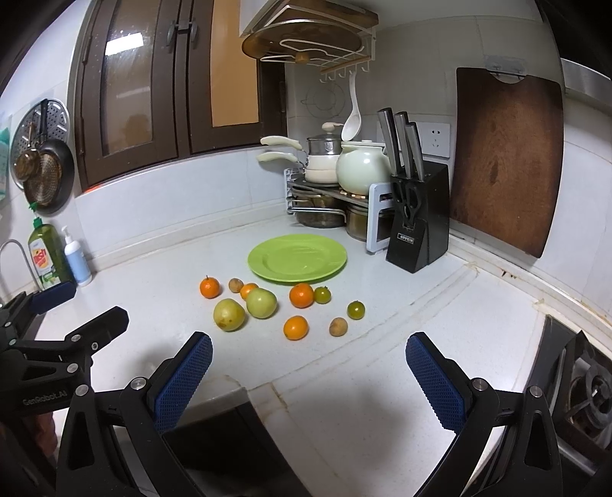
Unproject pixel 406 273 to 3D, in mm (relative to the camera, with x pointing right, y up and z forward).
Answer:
(205, -23, 473)

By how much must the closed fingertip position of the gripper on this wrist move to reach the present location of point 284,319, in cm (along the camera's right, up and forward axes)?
(-4.1, -5.5, 24.0)

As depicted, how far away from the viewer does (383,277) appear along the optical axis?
1.532 feet

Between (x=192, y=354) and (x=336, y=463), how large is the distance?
197 millimetres

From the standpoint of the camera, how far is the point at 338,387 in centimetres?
25.8

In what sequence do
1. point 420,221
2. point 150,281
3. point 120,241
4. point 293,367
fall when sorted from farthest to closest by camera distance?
point 120,241, point 150,281, point 420,221, point 293,367

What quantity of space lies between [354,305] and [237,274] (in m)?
0.264

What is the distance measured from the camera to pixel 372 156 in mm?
473

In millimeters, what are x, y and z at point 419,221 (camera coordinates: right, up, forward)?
(219, 82, 431)

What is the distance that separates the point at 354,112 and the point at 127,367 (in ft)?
2.543

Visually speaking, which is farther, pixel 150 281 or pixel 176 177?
pixel 176 177

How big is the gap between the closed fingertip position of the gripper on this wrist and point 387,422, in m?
0.182

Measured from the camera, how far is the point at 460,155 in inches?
16.52

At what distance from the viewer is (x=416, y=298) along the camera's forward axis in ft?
1.309

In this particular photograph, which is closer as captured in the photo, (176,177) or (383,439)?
(383,439)

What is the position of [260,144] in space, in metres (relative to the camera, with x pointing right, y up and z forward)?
(-0.174, 0.422, 0.751)

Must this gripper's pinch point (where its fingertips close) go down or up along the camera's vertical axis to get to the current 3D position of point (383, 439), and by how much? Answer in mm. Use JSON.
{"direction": "down", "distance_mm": 151}

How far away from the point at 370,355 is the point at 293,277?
0.708 feet

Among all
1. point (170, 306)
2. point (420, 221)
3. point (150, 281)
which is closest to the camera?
point (170, 306)

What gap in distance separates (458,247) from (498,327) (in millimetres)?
271

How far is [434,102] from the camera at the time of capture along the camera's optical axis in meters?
0.431

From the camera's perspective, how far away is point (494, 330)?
0.302 metres

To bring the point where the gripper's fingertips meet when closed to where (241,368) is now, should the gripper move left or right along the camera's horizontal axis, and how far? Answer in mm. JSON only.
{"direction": "left", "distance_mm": 91}

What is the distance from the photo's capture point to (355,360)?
0.293 metres

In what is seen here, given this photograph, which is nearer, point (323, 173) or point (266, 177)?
point (323, 173)

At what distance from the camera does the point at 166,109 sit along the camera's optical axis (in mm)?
524

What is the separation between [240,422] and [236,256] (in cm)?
40.6
